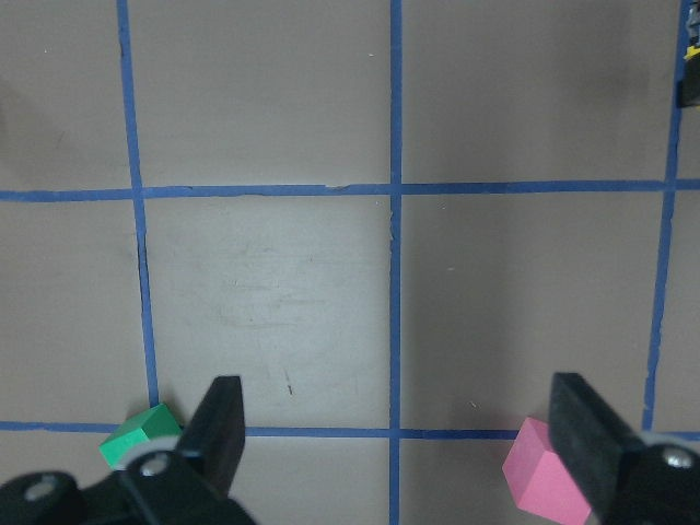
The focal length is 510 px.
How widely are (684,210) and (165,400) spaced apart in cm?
51.9

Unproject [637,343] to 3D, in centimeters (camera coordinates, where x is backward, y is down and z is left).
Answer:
(-47.4, 7.7, -25.8)

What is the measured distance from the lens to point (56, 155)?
1.563 ft

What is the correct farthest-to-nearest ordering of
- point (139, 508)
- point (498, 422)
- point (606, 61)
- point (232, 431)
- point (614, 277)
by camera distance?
point (498, 422) → point (614, 277) → point (606, 61) → point (232, 431) → point (139, 508)

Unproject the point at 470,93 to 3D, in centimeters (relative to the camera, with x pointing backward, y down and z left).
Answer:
(-44.6, -14.6, -9.8)

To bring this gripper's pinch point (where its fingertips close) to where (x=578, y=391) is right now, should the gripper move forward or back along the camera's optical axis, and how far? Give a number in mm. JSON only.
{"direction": "back", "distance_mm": 30}

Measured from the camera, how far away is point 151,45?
45.5 centimetres

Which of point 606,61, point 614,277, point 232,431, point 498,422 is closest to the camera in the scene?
point 232,431

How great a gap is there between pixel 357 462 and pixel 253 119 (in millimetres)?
345

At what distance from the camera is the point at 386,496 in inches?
20.28

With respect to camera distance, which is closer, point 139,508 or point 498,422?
point 139,508

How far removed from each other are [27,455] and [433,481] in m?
0.421

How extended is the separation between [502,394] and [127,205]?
0.398m

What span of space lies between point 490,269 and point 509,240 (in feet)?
0.104

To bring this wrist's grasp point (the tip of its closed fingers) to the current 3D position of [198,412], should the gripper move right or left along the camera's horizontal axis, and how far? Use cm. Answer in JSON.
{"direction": "left", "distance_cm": 5.0}

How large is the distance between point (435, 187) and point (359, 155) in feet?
0.245

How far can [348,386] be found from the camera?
1.634ft

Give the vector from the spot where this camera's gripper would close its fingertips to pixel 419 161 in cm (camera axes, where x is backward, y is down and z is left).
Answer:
(-29.9, -12.8, -4.3)

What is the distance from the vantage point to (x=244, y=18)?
446 mm

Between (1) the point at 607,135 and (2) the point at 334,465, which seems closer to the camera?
(1) the point at 607,135

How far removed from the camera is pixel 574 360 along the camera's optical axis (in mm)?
481

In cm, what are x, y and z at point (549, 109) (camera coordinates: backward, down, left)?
(-44.5, -13.1, -16.6)

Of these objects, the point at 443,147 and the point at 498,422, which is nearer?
the point at 443,147

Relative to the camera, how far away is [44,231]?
489 millimetres

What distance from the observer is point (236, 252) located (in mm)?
482

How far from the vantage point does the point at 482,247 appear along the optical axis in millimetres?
468

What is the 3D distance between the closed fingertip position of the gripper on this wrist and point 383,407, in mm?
356
